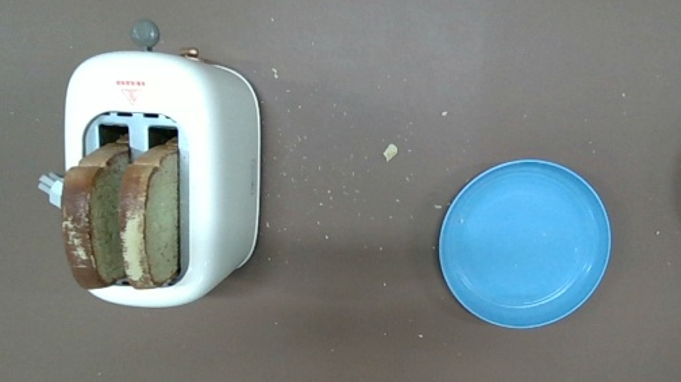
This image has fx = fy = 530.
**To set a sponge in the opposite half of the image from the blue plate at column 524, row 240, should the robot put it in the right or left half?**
left

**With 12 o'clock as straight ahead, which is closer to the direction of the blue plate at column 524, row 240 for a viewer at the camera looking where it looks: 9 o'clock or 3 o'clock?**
3 o'clock

